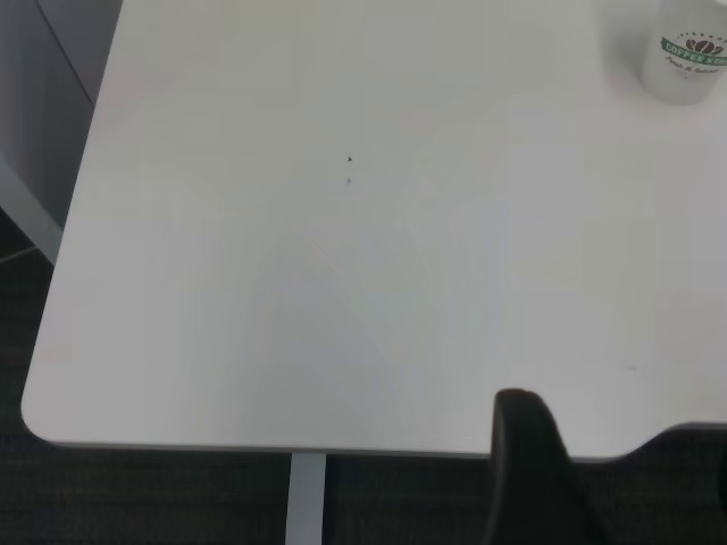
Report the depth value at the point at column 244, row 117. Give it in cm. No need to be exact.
61 centimetres.
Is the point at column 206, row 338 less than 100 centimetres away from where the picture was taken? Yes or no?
Yes.
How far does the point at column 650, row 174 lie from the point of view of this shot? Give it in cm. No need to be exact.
57 centimetres.
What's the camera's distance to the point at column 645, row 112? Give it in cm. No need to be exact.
60 centimetres.
